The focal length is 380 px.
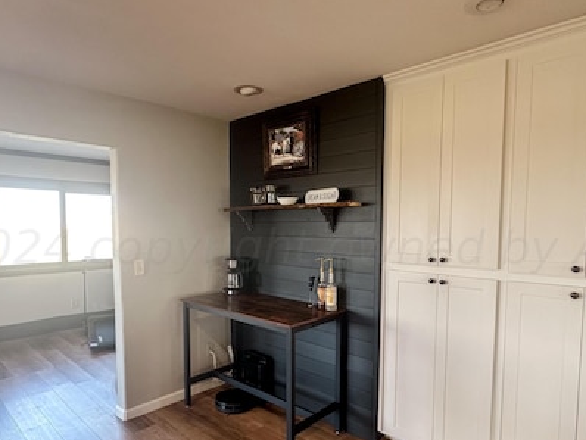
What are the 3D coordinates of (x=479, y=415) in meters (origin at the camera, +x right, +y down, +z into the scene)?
(1.05, 1.12, 2.05)

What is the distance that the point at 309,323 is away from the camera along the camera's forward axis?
7.56ft

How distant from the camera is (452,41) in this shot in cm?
203

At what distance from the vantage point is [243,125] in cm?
339

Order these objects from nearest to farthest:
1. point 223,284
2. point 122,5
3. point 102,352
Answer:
point 122,5 < point 223,284 < point 102,352

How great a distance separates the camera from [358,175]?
102 inches

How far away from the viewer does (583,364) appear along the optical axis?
5.75ft

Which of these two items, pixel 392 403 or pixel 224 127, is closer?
pixel 392 403

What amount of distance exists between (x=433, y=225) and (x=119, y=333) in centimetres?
237

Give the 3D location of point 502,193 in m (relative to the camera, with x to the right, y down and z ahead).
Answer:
(1.12, -0.13, 2.03)

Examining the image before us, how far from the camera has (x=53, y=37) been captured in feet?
6.34

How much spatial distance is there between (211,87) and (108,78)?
2.12 ft

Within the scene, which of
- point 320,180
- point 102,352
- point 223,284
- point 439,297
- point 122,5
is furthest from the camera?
point 102,352

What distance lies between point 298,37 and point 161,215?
1739mm

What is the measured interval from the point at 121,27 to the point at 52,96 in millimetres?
1008

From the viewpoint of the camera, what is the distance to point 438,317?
2.21m

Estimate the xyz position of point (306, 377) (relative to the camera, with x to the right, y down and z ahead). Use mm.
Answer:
(107, 1220, 2786)

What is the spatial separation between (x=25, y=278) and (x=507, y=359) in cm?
541

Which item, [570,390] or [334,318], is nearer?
[570,390]

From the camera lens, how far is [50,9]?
1.69 meters

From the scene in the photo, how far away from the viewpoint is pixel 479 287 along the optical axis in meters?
2.07

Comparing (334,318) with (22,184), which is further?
(22,184)

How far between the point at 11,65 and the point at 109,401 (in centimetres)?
256
